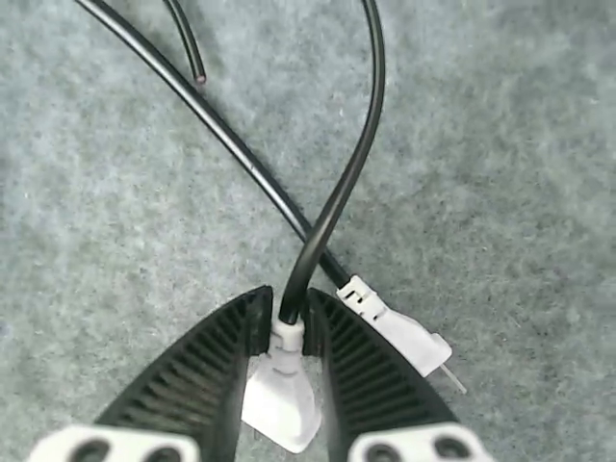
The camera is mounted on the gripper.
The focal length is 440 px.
So how far away from us is the white two-prong plug at pixel x=281, y=389 in this picture in centimeters? Return JSON. -> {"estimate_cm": 13.1}
Looking at this photo, what's the depth of the spot at x=500, y=341 in centimeters? Return JSON. -> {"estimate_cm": 15.5}
From this vantage point, how far off is the spot at x=569, y=333 in centimeters? Return JSON. -> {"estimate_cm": 15.5}
Camera distance of the spot at x=466, y=347 in centimeters? Return JSON. -> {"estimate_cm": 15.5}
Give me the range from the camera to the spot at x=30, y=278. Answer in centimeters. Return JSON. -> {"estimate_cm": 15.2}
